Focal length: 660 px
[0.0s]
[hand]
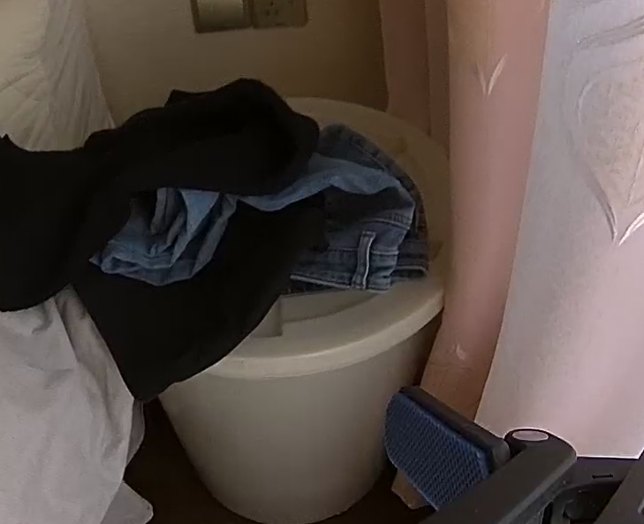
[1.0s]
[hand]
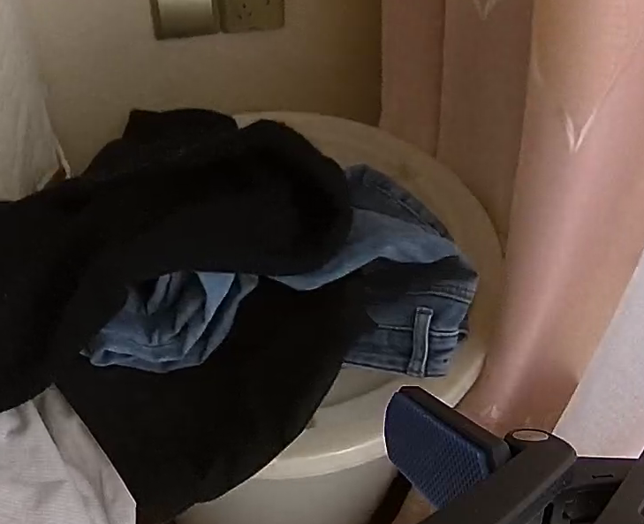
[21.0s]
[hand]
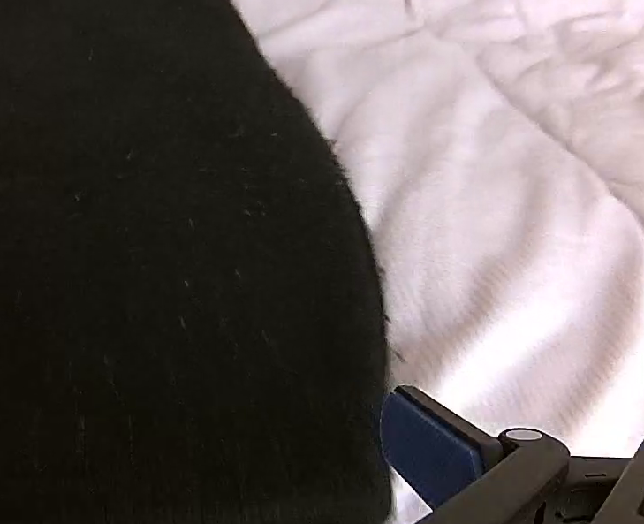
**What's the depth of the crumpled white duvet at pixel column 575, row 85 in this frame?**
16.9 inches

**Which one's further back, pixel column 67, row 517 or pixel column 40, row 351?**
pixel column 40, row 351

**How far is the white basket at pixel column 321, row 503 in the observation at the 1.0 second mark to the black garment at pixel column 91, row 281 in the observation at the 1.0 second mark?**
15.2 inches

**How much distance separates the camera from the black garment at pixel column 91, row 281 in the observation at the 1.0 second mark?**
18.0 inches

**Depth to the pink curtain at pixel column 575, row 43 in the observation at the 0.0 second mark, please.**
13.6 inches

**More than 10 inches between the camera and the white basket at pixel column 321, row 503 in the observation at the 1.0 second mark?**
yep

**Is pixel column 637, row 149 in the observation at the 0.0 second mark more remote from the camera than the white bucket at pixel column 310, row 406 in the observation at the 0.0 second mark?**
nope

